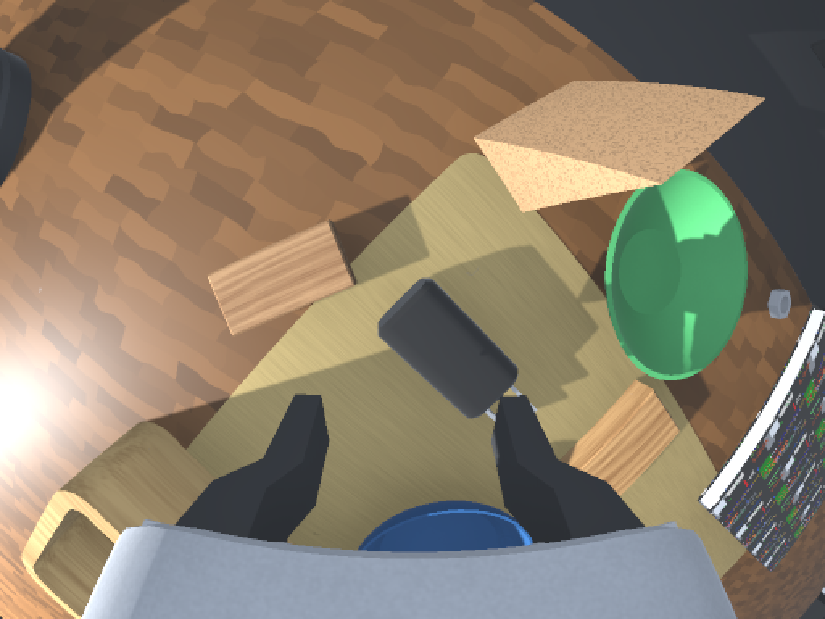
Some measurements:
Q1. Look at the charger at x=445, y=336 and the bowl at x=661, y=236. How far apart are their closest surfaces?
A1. about 3.7 cm

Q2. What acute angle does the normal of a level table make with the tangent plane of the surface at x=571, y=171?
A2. about 0 deg

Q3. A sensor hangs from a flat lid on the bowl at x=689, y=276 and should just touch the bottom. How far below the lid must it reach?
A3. about 2.4 cm

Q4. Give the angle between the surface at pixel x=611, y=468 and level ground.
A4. about 0 deg

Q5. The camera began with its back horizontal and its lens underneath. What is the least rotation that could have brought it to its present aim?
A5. about 10 deg

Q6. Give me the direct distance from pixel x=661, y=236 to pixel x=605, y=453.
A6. about 9.7 cm

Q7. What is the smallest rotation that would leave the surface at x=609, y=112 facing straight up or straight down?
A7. about 67 deg

